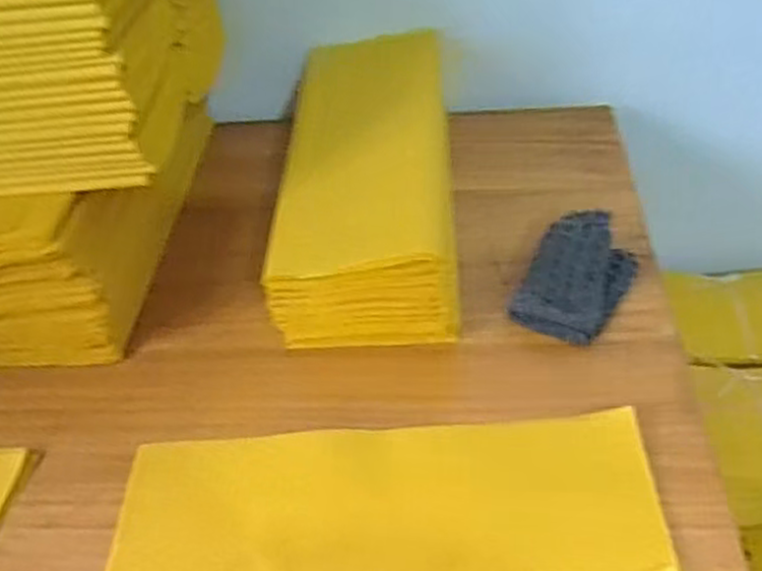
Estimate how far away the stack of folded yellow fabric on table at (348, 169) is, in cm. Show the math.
Edges: (344, 43), (364, 345)
Actual size: about 24.8 cm
Size in the image = sqrt((364 - 344)^2 + (345 - 43)^2) = 303 px
Focal length: about 750 px
Depth = focal length * actual size / size in the image = 750 * 24.8 / 303 = 61.4 cm
